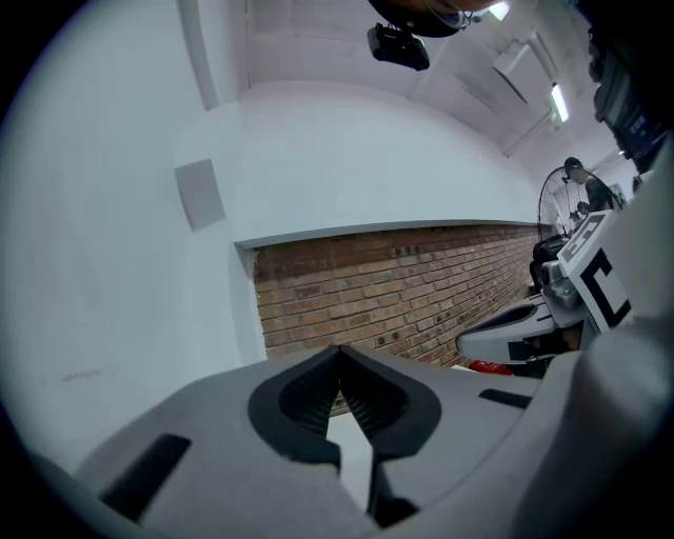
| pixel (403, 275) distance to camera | 0.76 meters. |
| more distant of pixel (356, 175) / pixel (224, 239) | Pixel (356, 175). |
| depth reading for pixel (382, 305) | 0.71 meters. |
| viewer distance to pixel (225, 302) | 0.42 meters. |
